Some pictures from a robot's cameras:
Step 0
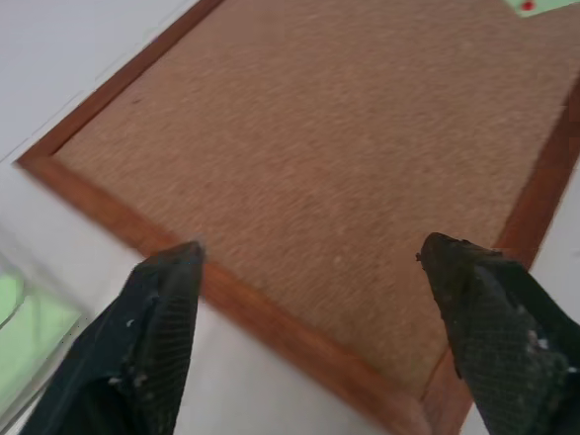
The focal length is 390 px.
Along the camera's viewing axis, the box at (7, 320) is 21 centimeters out.
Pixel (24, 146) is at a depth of 28 centimeters.
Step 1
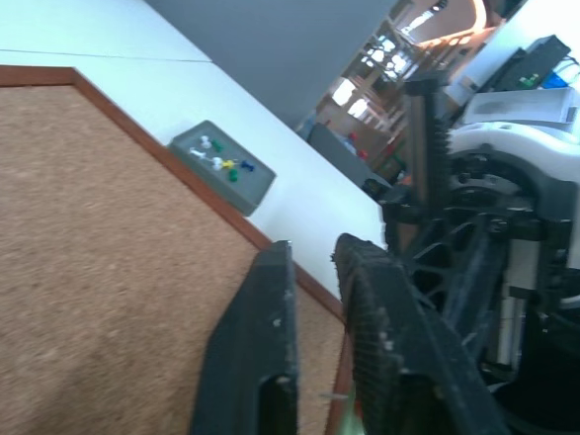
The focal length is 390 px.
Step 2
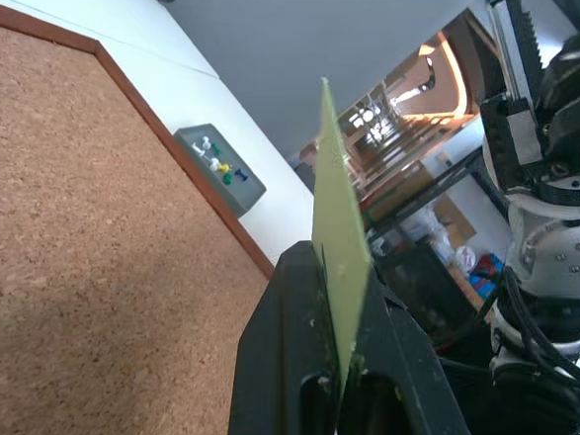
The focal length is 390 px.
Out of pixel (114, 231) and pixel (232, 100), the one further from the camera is pixel (232, 100).
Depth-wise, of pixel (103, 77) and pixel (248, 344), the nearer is pixel (248, 344).
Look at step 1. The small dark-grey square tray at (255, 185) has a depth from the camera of 36 centimeters.
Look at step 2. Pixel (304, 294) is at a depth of 7 centimeters.
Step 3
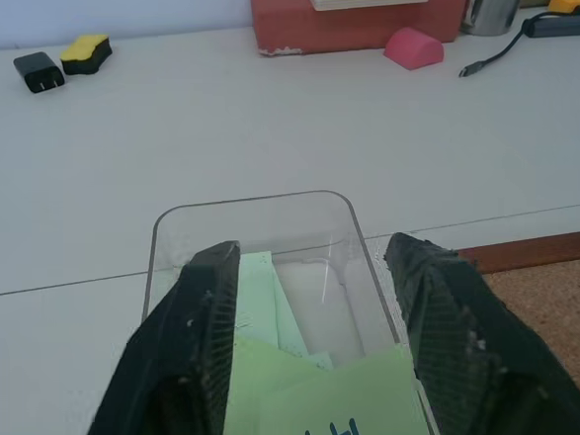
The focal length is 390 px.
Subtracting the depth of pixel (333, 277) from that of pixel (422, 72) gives 19 centimeters.
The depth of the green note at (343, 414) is 17 centimeters.
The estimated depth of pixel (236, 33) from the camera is 52 centimeters.
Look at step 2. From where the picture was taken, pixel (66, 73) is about 23 centimeters away.
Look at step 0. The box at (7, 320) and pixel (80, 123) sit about 14 centimeters from each other.
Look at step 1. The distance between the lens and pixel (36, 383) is 12 centimeters.
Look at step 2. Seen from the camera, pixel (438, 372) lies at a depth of 6 centimeters.
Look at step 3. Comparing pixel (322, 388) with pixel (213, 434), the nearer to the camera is pixel (213, 434).
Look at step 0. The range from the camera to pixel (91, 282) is 22 centimeters.
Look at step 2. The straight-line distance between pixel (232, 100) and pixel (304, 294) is 57 centimeters.
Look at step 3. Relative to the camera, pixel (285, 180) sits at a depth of 30 centimeters.
